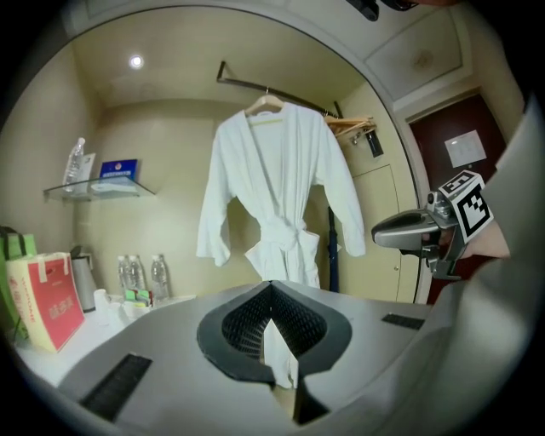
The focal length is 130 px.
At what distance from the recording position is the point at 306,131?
0.42 m

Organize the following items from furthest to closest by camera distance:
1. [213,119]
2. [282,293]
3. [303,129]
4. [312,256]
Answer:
[213,119], [303,129], [312,256], [282,293]

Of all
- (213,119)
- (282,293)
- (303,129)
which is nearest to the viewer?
(282,293)

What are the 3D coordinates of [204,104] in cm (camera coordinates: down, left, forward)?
(-71.4, 40.8, 60.7)

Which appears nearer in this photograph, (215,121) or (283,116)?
(283,116)

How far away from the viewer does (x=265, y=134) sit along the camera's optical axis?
1.462 feet

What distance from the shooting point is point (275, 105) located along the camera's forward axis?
0.46 metres

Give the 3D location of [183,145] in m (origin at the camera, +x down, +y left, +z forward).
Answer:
(-0.378, 0.451, 0.552)

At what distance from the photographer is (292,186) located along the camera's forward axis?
40.0 centimetres

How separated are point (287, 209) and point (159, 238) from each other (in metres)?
0.57

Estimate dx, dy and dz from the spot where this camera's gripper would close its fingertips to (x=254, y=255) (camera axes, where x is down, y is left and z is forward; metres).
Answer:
(0.064, 0.055, 0.276)

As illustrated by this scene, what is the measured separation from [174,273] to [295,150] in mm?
727

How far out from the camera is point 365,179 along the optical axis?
0.65 metres

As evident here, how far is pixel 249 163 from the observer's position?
418 millimetres

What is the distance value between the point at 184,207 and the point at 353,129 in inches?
35.32

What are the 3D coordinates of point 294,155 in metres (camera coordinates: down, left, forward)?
(-0.209, -0.084, 0.407)

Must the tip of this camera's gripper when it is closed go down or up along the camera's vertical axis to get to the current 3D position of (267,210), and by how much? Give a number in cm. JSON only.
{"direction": "up", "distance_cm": 7.2}

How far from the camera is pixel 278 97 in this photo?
0.68m

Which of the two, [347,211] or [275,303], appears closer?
[275,303]

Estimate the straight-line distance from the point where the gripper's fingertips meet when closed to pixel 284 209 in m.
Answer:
0.30

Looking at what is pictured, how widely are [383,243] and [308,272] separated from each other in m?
0.24

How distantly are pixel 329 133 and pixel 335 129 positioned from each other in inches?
14.02

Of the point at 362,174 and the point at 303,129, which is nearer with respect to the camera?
the point at 303,129

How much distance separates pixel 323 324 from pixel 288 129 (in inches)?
20.77

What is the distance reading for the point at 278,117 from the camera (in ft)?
1.45

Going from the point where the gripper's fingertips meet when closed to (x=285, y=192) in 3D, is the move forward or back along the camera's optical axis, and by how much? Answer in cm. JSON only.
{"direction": "forward", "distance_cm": 29.3}

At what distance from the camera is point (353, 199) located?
36.8cm
